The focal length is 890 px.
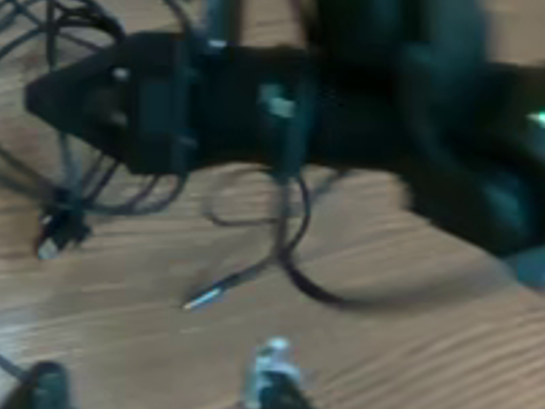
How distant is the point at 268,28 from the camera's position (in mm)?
734

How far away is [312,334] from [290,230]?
0.258 ft

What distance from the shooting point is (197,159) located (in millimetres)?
411

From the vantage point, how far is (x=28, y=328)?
0.57 meters

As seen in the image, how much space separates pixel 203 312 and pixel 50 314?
0.373 feet

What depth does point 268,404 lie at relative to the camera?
8.4 centimetres

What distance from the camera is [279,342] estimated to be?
0.67 meters

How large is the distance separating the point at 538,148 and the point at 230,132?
0.13m

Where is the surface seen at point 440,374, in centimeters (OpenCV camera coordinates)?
(13.1, 13.3, 74.9)

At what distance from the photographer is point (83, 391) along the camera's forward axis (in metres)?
0.58

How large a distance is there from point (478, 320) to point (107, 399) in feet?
1.12

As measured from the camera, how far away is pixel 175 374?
0.62 metres

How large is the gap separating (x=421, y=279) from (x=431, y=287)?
0.041ft

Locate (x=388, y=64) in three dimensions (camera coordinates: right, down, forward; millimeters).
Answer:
(46, -58, 364)

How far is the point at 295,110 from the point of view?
389mm

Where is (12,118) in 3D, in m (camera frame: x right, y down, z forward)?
(-0.179, -0.058, 0.591)

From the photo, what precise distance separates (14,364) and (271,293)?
0.20m

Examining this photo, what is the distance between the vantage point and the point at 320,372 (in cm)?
68.6
